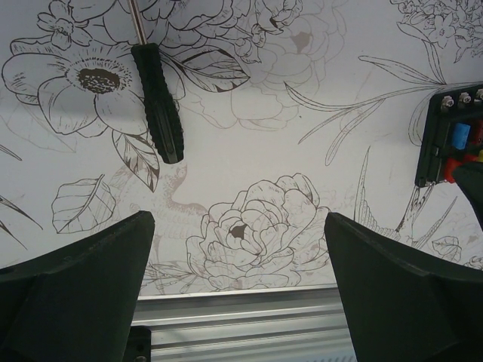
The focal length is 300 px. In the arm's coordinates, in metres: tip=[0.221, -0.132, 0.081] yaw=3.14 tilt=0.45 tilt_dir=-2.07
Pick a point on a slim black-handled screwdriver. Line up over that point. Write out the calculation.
Slim black-handled screwdriver: at (160, 108)
Spot straight below the gripper: (209, 158)
Gap right in the picture ≈ -0.029 m
Gap up in the picture ≈ 0.042 m
Picture right, in the arm's axes = (cos(yaw), sin(yaw)) = (cos(3.14), sin(3.14)) = (-1.000, 0.002)
Picture up, in the arm's axes = (-sin(yaw), cos(yaw)) = (-0.002, -1.000)
Move = gap right × picture right + gap up × picture up = -0.029 × (-1.000, 0.002) + 0.042 × (-0.002, -1.000) = (0.029, -0.042) m
Goal = tip + move = (0.221, -0.132) + (0.029, -0.042) = (0.250, -0.174) m
Distance to move = √(0.029² + (-0.042)²) = 0.051 m
Lined up to begin with (within 0.02 m)? 0.051 ≥ 0.02, so no
